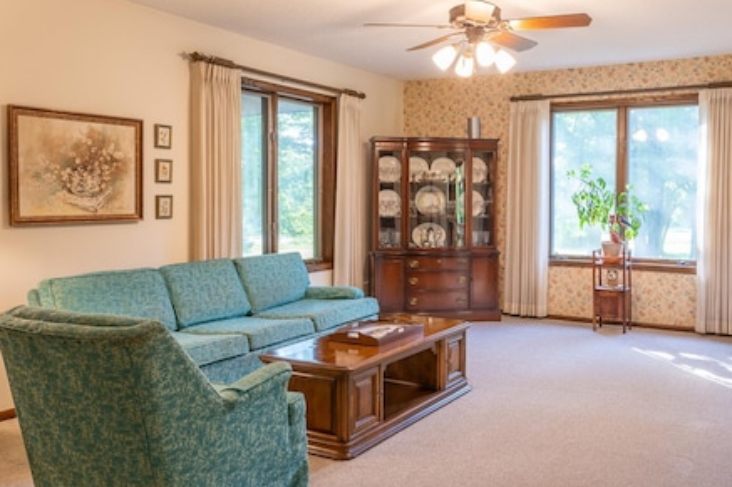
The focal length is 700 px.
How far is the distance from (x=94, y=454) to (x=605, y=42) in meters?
5.22

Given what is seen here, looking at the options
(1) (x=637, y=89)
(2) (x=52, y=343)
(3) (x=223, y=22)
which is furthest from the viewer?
(1) (x=637, y=89)

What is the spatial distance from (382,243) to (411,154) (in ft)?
3.24

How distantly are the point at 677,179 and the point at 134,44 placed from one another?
17.0ft

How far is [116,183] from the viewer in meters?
4.86

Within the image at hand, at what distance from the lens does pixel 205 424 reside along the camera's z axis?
2512mm

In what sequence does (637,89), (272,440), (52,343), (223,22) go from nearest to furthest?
(52,343) < (272,440) < (223,22) < (637,89)

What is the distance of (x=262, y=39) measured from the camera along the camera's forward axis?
19.7ft

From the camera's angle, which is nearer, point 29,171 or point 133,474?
point 133,474

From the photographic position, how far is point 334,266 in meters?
7.08

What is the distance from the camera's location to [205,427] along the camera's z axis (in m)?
2.51

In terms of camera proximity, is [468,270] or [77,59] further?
[468,270]

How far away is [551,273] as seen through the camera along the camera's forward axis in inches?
295

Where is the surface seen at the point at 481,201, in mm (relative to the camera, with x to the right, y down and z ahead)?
(1261, -457, 7500)

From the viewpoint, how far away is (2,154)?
422 cm

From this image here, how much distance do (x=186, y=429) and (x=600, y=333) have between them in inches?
202

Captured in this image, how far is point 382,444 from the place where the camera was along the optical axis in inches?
150

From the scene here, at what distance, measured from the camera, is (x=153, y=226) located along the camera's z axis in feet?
17.0

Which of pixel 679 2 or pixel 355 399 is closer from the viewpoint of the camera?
pixel 355 399

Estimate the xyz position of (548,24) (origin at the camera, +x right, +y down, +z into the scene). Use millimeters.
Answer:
(1077, -1294, 4001)

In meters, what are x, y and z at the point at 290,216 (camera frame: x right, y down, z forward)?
(-0.72, -0.26, 6.77)

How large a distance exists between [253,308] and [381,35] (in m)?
2.50

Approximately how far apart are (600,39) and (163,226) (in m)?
3.91
